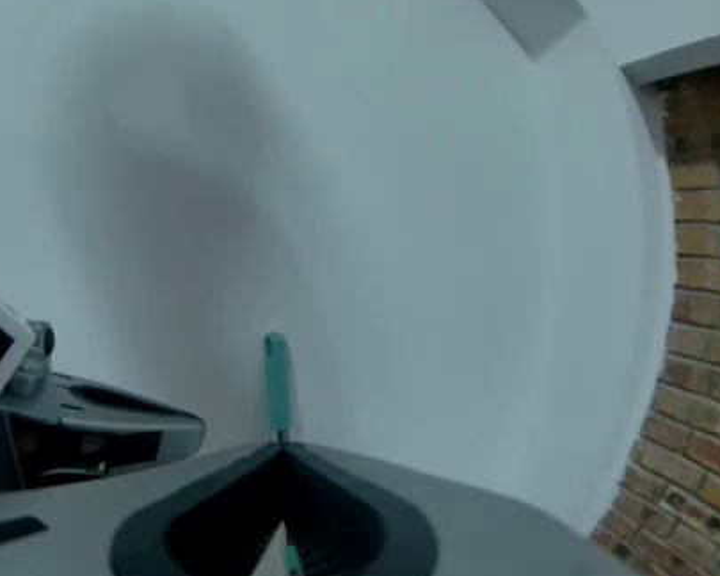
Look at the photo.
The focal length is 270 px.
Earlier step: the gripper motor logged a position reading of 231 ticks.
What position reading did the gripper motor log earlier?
231 ticks
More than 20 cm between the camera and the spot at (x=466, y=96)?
Yes
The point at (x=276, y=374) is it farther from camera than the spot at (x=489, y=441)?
No
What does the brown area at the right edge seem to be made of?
It seems to be made of bricks.
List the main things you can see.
gripper, teal-handled tool, white surface, brick-patterned area
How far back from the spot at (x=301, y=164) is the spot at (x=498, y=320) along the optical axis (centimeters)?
About 14.7 cm
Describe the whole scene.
A grey and black gripper reaches in from the bottom of the view over a plain white surface with a soft shadow on it. A slim tool with a teal handle is at the gripper's tip, and an area of brown brick is visible on the right. Part of another grey and black device shows at the lower left.
